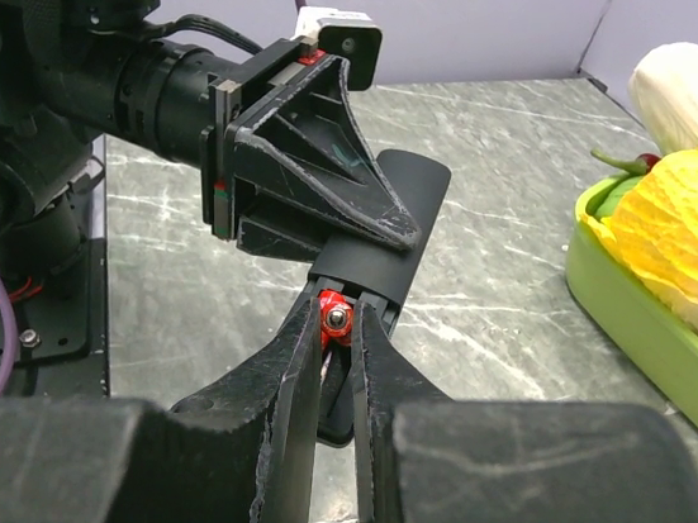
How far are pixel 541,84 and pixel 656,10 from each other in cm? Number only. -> 17.7
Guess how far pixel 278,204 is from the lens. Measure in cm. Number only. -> 22.3
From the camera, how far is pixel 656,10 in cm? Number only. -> 68.8
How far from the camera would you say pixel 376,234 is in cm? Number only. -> 20.0
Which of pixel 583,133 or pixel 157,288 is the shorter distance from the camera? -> pixel 157,288
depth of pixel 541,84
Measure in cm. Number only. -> 74.8
